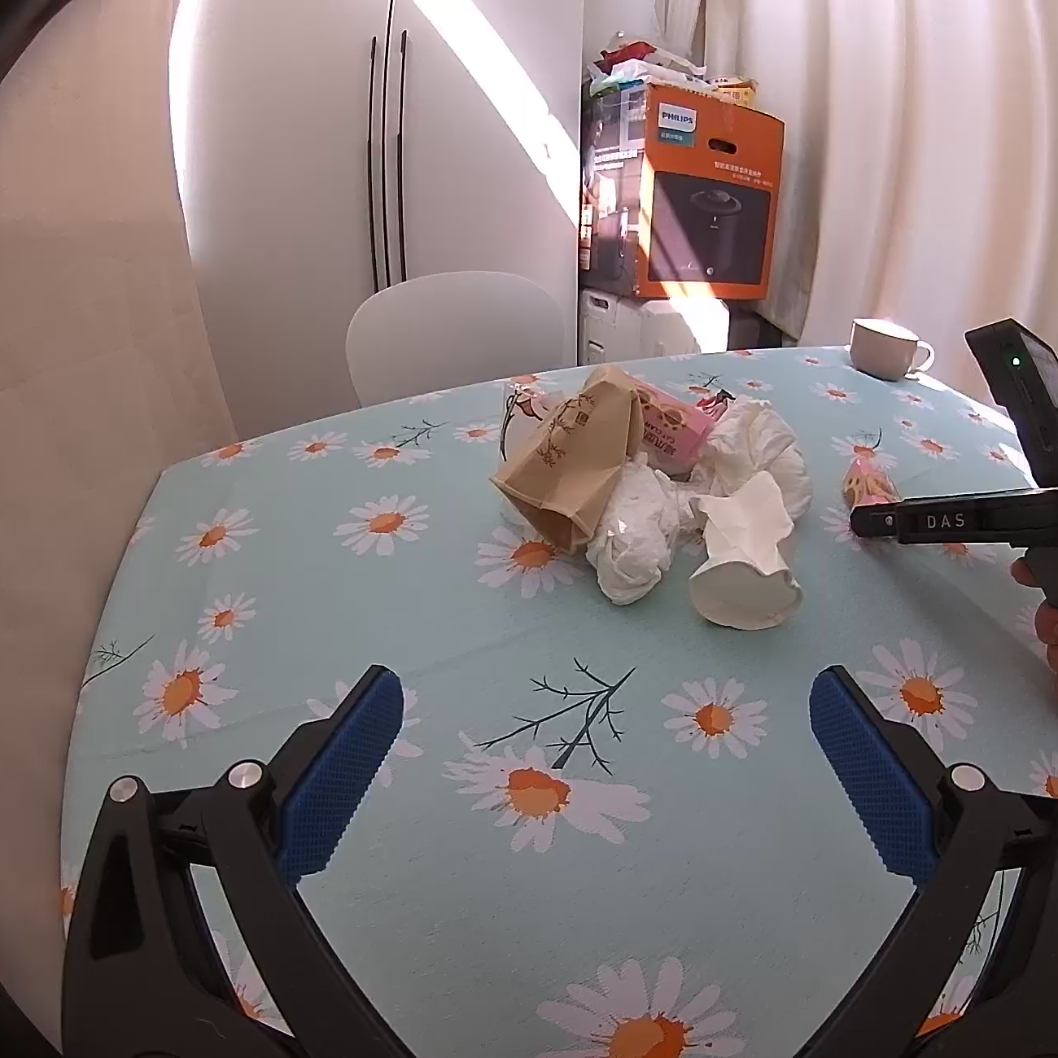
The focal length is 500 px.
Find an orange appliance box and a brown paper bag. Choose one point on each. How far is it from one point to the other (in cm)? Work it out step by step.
Orange appliance box: pixel (678, 170), depth ≈ 90.3 cm
Brown paper bag: pixel (561, 479), depth ≈ 24.5 cm
Offset across the image ≈ 80.1 cm
Depth offset = 90.3 - 24.5 = 65.8 cm
Distance = √(offset across the image² + depth offset²) = √(80.1² + 65.8²) = 103.7 cm
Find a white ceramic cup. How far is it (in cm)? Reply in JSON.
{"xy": [881, 347], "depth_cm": 56.6}
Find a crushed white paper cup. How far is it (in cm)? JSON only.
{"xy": [746, 585], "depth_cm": 20.3}
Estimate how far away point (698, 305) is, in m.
1.12
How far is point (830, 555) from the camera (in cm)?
27.6
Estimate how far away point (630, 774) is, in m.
0.17
